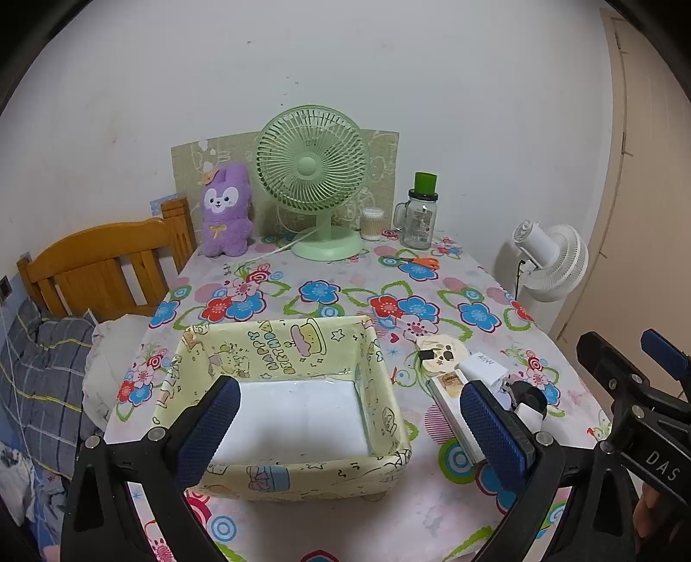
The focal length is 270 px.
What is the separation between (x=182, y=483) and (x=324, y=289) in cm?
42.4

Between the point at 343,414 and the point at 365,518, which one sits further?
the point at 343,414

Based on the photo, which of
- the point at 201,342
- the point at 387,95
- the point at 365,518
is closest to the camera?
the point at 365,518

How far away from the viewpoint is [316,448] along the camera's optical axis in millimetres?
236

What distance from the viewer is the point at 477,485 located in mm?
199

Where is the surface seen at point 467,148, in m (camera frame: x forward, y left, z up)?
(0.618, -0.345, 0.446)

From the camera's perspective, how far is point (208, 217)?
53.1 cm

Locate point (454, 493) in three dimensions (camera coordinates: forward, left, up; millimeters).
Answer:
(197, -104, -188)

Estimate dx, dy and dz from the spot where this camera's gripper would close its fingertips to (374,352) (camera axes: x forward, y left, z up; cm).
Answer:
(10.0, -2.4, -1.0)

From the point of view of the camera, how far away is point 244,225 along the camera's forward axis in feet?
1.848

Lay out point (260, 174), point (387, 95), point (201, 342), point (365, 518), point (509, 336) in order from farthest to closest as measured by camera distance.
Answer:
point (387, 95) > point (260, 174) > point (509, 336) > point (201, 342) > point (365, 518)

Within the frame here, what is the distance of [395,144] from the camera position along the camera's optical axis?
0.596m

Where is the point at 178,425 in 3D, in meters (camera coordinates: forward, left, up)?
(0.069, 0.057, -0.041)

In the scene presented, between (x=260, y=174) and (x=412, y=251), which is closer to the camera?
(x=260, y=174)

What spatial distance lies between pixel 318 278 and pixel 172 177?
491 mm

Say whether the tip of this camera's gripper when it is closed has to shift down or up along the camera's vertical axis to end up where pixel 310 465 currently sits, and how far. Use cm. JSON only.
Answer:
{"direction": "down", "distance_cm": 6.8}

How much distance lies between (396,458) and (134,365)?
38.6 centimetres

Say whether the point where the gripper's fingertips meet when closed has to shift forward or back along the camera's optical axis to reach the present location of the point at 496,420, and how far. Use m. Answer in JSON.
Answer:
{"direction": "back", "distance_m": 0.055}

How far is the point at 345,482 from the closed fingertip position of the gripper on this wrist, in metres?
0.088

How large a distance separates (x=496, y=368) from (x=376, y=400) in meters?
0.176

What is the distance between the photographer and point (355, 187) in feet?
1.507

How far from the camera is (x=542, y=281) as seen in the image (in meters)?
0.680

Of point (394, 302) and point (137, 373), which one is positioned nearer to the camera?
point (137, 373)

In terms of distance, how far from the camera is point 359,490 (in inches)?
6.87

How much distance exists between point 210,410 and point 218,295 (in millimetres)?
419

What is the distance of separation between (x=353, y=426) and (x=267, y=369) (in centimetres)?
11.3

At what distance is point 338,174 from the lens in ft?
1.399
